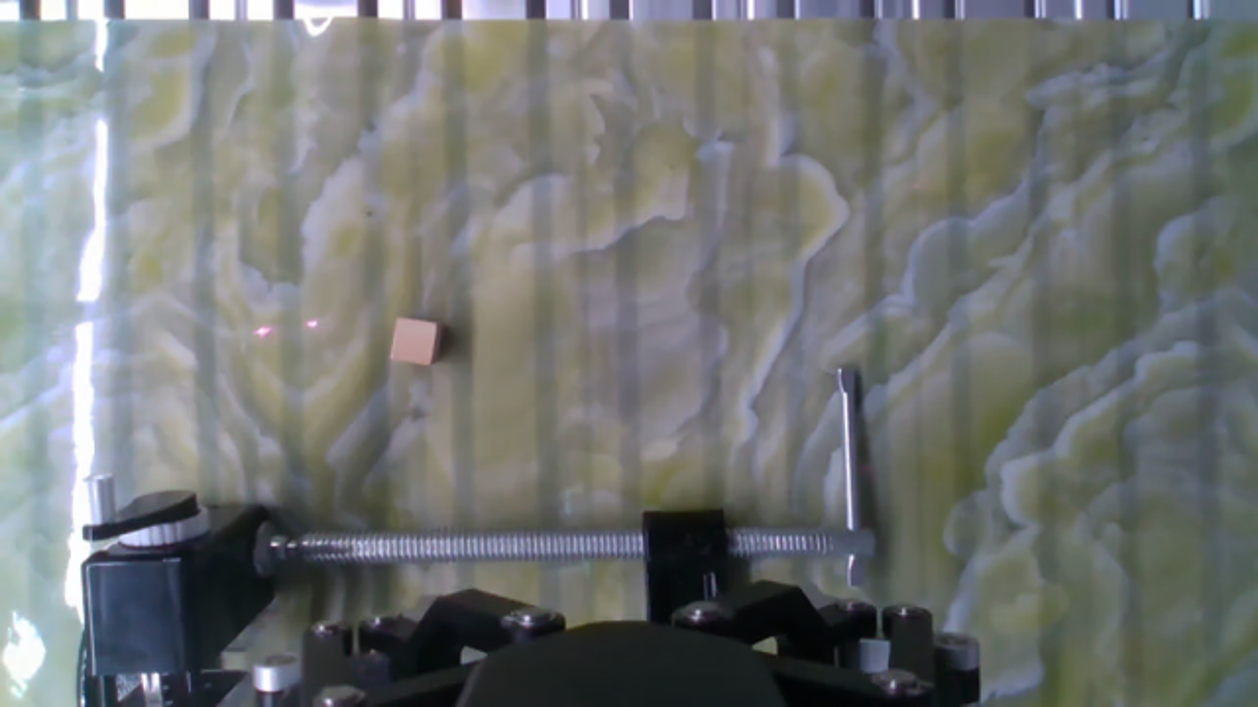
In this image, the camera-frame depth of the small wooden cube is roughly thirty-nine centimetres.
